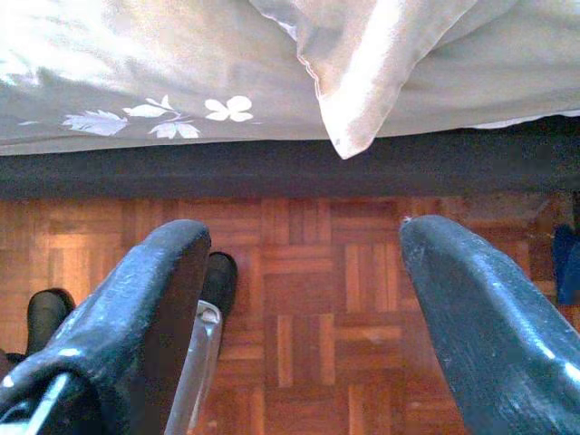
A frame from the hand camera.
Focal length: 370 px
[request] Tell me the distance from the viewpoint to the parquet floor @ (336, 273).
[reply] 71.1 cm
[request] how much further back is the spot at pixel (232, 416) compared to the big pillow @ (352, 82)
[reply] 50.5 cm
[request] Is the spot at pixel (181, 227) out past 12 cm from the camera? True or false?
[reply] false
